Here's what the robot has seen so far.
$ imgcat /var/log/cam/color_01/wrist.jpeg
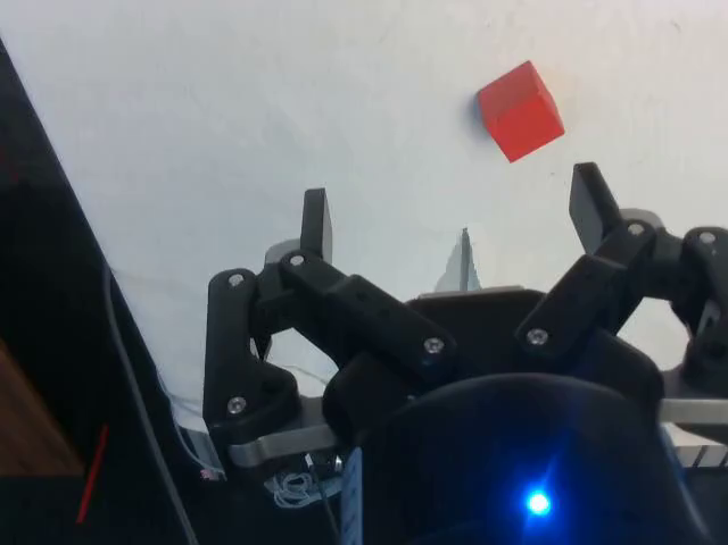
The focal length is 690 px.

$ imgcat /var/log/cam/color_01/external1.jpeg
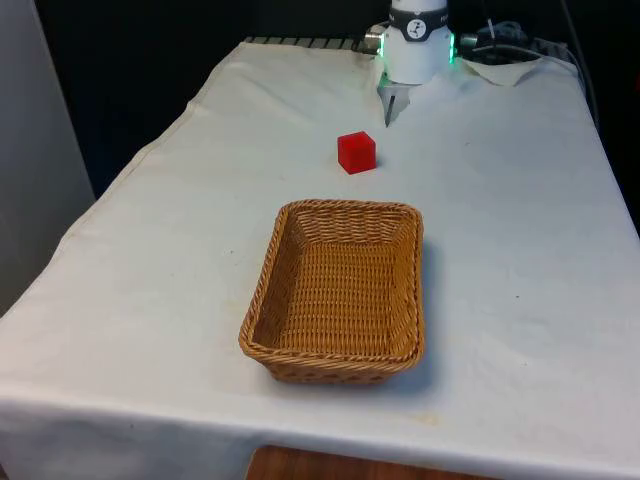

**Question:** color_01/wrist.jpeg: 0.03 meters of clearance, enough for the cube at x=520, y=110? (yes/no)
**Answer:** No

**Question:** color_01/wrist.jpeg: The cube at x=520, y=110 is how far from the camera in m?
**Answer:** 0.547 meters or so.

